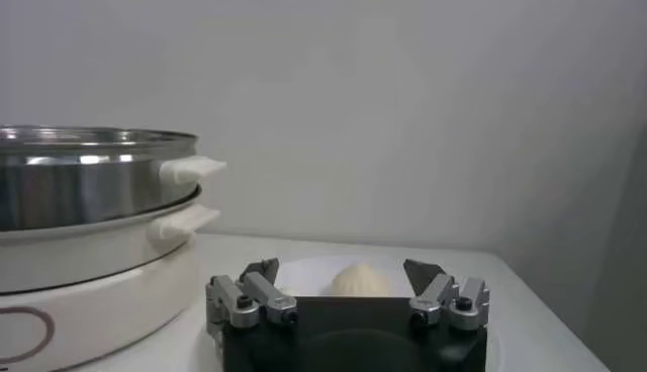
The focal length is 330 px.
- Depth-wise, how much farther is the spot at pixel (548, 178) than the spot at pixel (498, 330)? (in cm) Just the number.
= 20.6
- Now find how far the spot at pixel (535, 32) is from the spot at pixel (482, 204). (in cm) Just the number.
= 30.9
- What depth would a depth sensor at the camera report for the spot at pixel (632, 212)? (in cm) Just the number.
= 59.5
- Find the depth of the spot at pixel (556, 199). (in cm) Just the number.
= 60.9
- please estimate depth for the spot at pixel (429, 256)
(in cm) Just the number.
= 62.2
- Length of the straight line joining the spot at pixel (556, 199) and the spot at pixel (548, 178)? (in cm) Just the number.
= 4.4
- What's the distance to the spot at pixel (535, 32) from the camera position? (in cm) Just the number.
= 55.7
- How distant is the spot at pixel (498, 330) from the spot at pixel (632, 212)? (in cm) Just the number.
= 41.8
